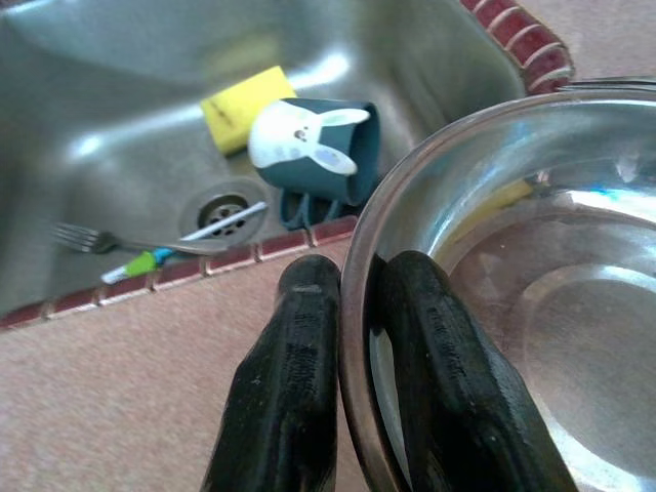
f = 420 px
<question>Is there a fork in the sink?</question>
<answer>Yes, a fork is in the sink.</answer>
<question>What's the depth of the rabbit mug at (x=313, y=155) in this frame?</question>
<answer>12.2 inches</answer>
<question>At what distance from the camera does pixel (x=162, y=426) appear?</question>
<answer>4.8 inches</answer>
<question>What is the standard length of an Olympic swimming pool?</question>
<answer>An Olympic swimming pool is 50 metres long.</answer>
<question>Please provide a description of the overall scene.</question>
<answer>A black two-fingered gripper holds the rim of a shiny metal bowl above a speckled, pinkish-beige countertop. Beside it is a metal sink edged with dark red tiles, containing a dark teal mug with a white rabbit design, a yellow sponge, a fork and a slender white, blue and green item.</answer>
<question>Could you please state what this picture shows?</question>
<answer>The picture shows a black gripper grasping the edge of a metal bowl next to a kitchen sink that holds several household items.</answer>
<question>Looking at this photo, what's the depth of pixel (x=612, y=62)?</question>
<answer>7.0 inches</answer>
